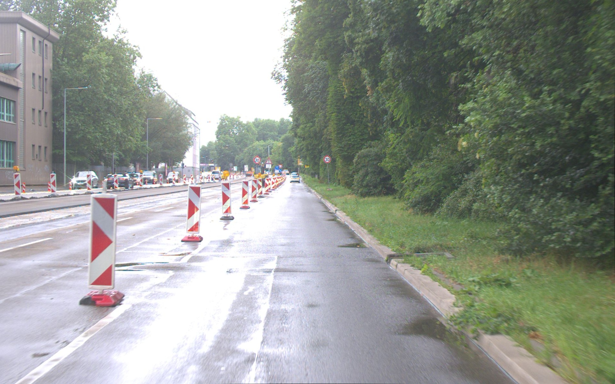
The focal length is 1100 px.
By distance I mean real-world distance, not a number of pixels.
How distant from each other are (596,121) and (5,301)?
26.5 ft

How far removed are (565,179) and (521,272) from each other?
11.4 feet

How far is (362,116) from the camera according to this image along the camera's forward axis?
6354cm

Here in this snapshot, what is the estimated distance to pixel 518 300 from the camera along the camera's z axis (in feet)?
37.4

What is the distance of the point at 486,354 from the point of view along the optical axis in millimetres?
9521

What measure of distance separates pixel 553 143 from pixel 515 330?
499cm

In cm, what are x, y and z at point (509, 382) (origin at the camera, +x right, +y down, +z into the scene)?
(154, 146, 828)

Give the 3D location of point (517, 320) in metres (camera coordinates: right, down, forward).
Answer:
(2.02, 1.25, 10.44)

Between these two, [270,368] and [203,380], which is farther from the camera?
[270,368]

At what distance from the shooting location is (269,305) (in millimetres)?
12864

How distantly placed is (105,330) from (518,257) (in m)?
7.43

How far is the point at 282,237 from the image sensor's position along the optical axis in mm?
25452

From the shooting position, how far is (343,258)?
20.2m

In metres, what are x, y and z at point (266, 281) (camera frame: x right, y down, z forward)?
(-0.55, 1.32, 15.61)

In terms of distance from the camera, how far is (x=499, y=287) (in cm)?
1314

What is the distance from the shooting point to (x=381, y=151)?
57.6m

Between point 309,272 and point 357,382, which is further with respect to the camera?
point 309,272

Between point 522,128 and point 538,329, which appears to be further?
point 522,128

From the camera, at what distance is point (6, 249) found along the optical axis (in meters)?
20.4

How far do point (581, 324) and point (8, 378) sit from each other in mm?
4848

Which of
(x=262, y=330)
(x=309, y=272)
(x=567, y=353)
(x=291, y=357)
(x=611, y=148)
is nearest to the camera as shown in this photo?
(x=567, y=353)

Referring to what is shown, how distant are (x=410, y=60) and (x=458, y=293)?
1692 cm

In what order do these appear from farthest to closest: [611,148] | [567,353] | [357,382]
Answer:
[611,148] > [357,382] > [567,353]
